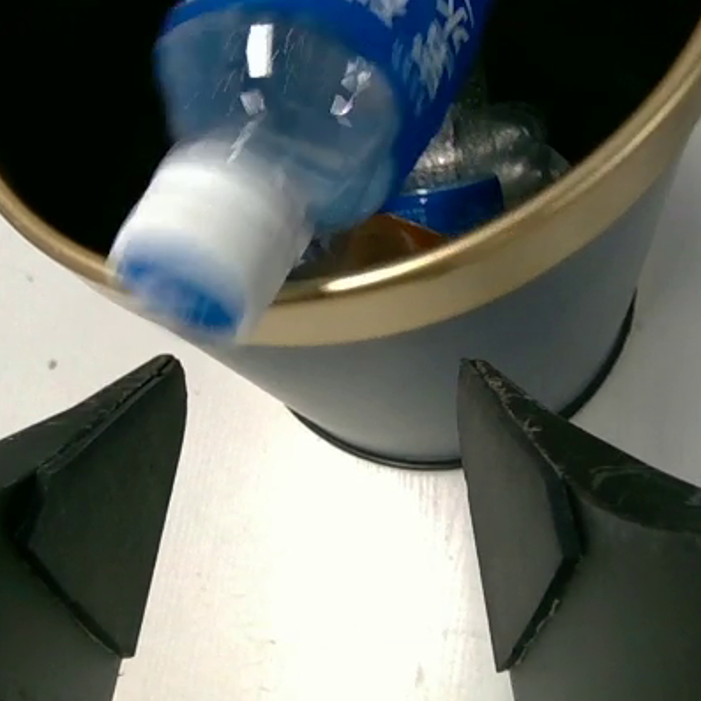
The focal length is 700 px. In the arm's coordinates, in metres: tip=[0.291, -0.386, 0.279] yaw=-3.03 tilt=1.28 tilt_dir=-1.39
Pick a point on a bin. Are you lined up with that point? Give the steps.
Bin: pixel (52, 143)
Where the gripper would land if lowered vertically: (448, 502)
Offset right in the image ≈ -0.106 m
Offset up in the image ≈ 0.095 m
Image right, in the arm's axes = (cos(yaw), sin(yaw)) = (cos(-3.03), sin(-3.03)) = (-0.994, -0.111)
Image up, in the arm's axes = (-sin(yaw), cos(yaw)) = (0.111, -0.994)
Move = offset right × image right + offset up × image up = -0.106 × (-0.994, -0.111) + 0.095 × (0.111, -0.994) = (0.116, -0.083) m
New position = tip + move = (0.291, -0.386) + (0.116, -0.083) = (0.407, -0.469) m
Distance to move = √(0.116² + (-0.083)²) = 0.143 m
Lined up (within 0.02 m)? 0.143 ≥ 0.02, so no
